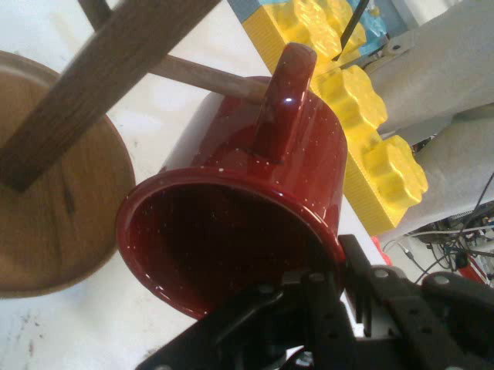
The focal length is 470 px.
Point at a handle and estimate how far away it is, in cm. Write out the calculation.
Pixel: (289, 85)
Opposite edges: (265, 97), (302, 107)
Apparent size = √((302 − 265)² + (107 − 97)²) = 38 px
Real size ≈ 1.3 cm
Depth = focal length × real size / apparent size = 470 × 1.3 / 38 = 16.1 cm
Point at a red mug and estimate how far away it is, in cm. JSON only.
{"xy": [234, 208], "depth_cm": 23.5}
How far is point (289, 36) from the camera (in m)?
0.777
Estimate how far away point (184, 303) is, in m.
0.205
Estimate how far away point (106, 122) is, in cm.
30.1
